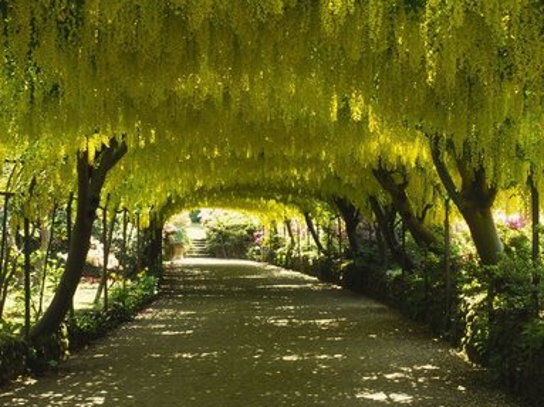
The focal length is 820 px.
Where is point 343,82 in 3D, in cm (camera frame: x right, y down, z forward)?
(46, -77, 522)

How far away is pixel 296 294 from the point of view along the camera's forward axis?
1867 centimetres

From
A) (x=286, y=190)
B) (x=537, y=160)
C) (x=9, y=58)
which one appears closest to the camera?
(x=9, y=58)

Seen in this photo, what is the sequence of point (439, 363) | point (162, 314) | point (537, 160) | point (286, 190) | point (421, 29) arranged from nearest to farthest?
point (421, 29) → point (537, 160) → point (439, 363) → point (162, 314) → point (286, 190)

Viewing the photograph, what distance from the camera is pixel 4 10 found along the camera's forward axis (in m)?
3.71

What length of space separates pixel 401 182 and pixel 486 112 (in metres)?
7.17

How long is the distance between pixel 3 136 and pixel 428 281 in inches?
275

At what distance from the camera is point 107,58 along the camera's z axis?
4.59 metres

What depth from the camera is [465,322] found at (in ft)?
28.8

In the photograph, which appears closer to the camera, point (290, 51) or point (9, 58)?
point (290, 51)

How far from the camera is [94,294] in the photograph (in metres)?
16.0

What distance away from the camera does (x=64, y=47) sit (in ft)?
13.9

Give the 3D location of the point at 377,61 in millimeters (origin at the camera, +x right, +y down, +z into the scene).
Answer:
(653, -882, 5051)

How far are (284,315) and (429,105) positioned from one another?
8.19 metres

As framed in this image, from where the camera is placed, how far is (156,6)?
12.2 feet

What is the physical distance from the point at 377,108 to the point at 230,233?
44.5 meters

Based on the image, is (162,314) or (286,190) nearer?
(162,314)

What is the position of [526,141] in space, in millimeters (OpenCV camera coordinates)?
(2062, -507, 6618)

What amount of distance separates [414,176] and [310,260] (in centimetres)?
1663

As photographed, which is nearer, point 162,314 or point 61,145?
point 61,145

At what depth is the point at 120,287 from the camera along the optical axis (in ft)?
49.0

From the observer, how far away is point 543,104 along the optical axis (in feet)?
16.4

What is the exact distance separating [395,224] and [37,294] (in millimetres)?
8011
